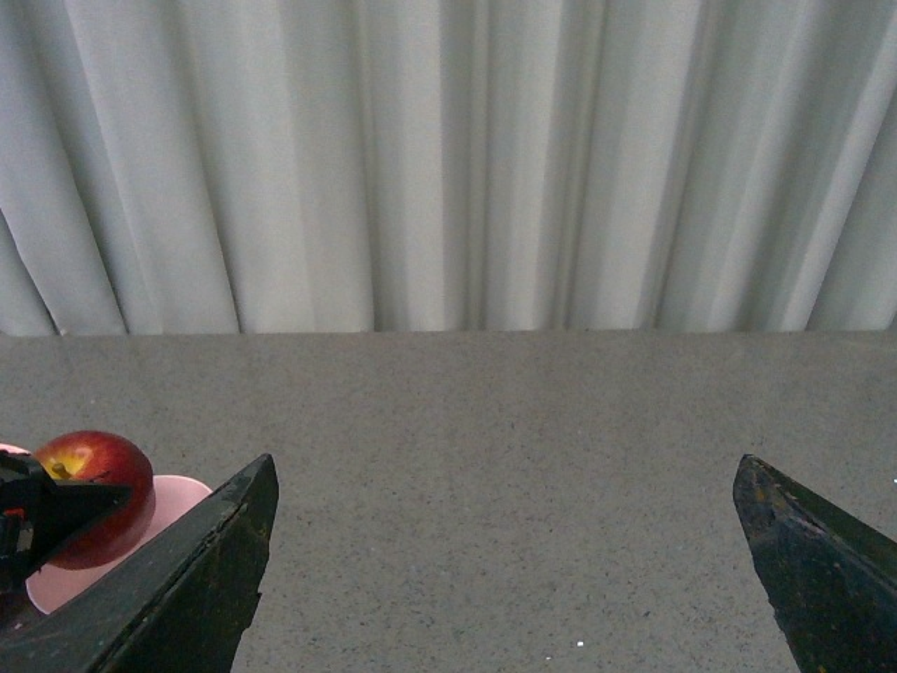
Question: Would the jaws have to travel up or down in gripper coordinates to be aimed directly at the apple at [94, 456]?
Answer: down

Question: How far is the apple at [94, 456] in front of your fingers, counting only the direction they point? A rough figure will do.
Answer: 8 inches

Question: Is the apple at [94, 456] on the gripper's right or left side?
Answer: left

